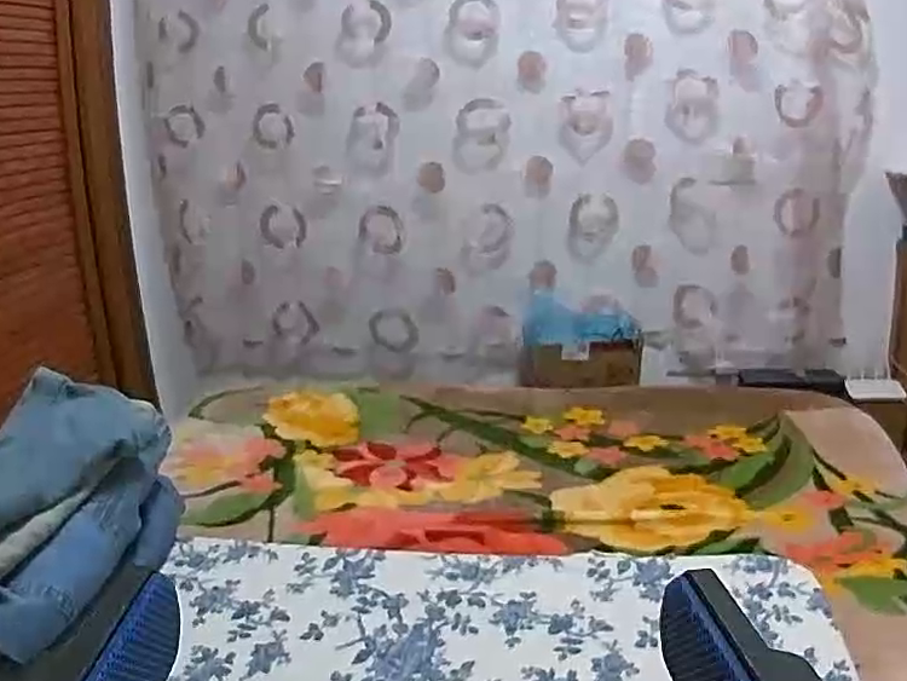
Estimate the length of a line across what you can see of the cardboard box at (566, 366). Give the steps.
Actual span: about 31.3 cm
Edge pixels: (522, 369), (640, 363)
Apparent span = sqrt((640 - 522)^2 + (369 - 363)^2) = 118 px
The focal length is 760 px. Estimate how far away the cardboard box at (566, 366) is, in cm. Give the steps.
Distance = focal length * actual span / apparent span = 760 * 31.3 / 118 = 201.6 cm
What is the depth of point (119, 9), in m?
2.06
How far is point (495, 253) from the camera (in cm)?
210.8
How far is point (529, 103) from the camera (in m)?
1.96
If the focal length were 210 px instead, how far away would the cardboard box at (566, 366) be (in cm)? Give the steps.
Distance = focal length * actual span / apparent span = 210 * 31.3 / 118 = 55.7 cm
